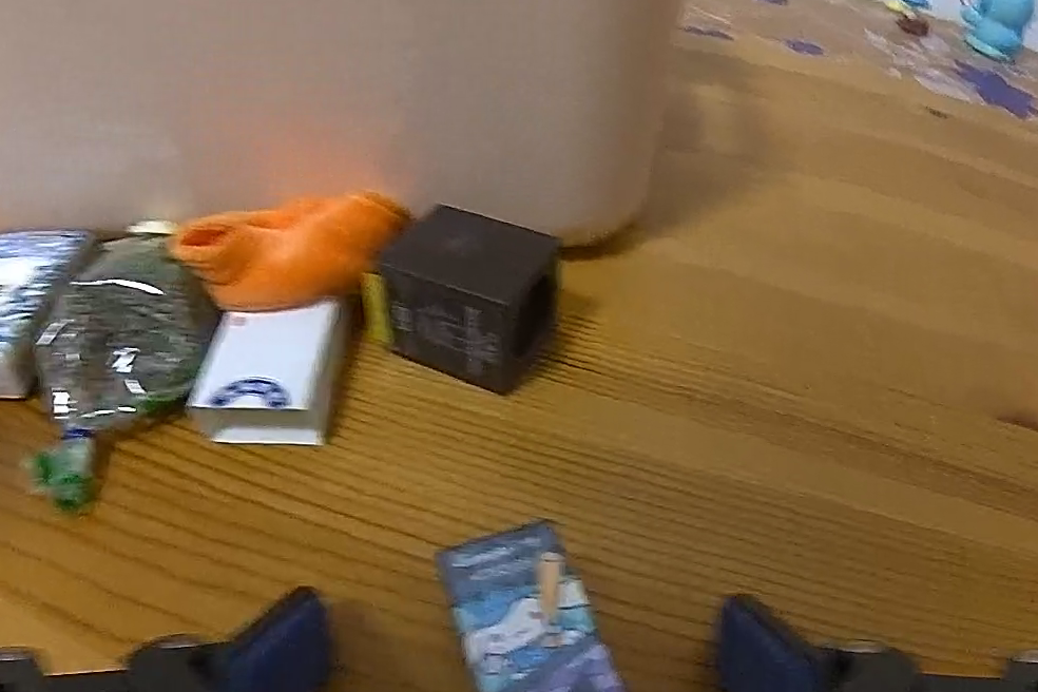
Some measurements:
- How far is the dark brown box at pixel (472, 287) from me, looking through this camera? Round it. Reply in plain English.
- Roughly 18 centimeters from the viewpoint.
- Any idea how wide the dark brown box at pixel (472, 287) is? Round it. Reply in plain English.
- Approximately 5 centimeters.
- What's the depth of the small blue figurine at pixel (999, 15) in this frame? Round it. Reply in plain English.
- The depth is 41 centimeters.
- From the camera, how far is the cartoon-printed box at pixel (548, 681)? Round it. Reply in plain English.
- 13 centimeters, roughly.
